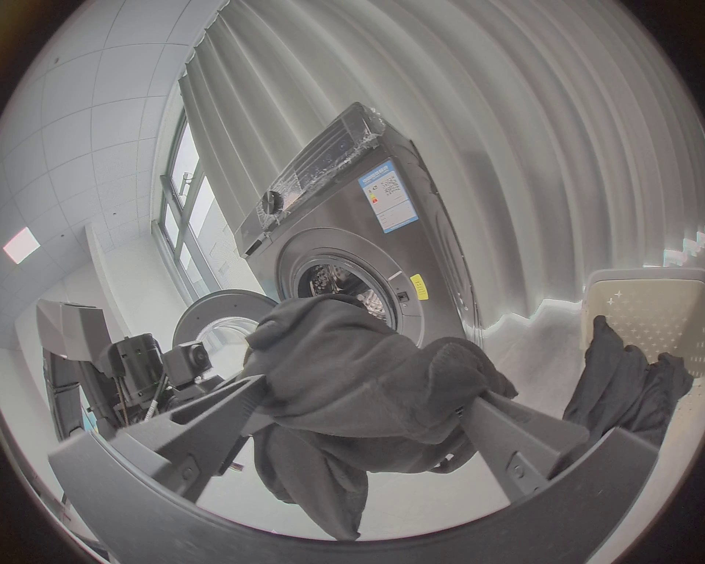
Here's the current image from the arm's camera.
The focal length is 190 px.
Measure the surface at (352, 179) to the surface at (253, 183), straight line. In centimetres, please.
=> 92.4
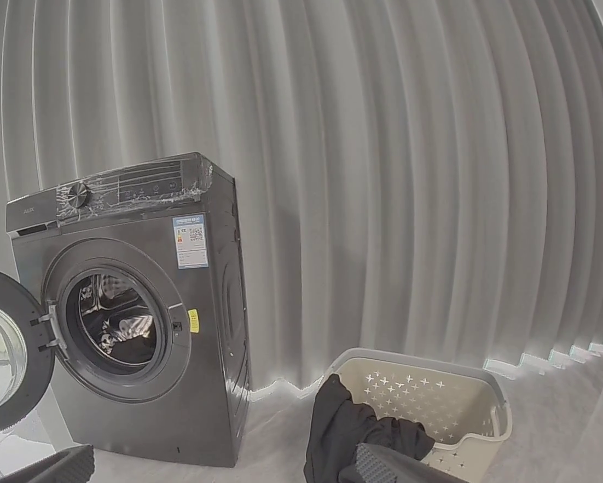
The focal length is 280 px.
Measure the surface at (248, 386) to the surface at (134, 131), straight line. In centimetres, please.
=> 107.4
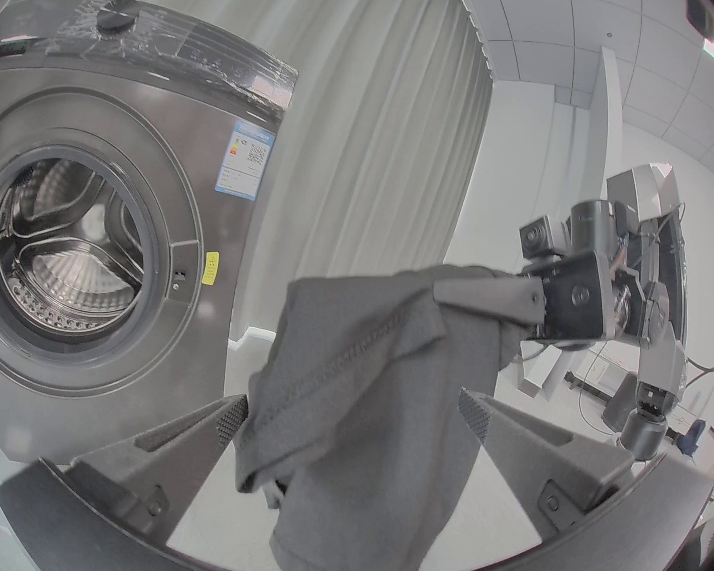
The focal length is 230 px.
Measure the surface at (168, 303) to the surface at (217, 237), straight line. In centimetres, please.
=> 13.3
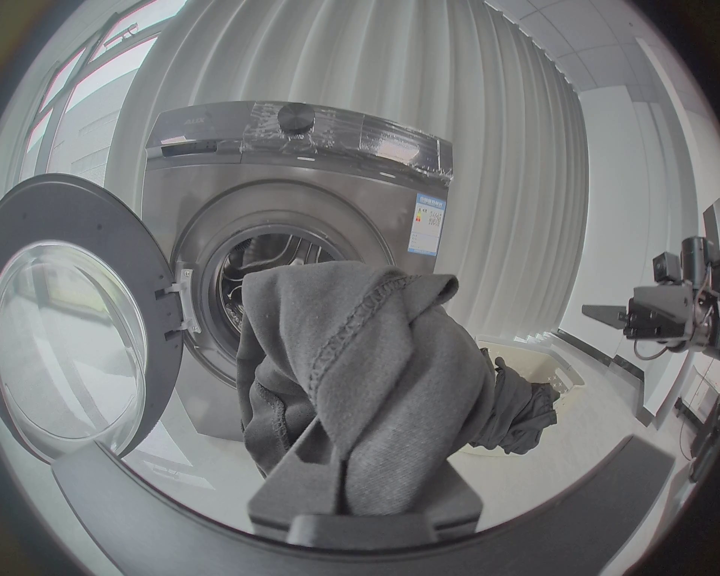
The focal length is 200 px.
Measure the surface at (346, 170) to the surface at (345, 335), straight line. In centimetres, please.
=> 30.6
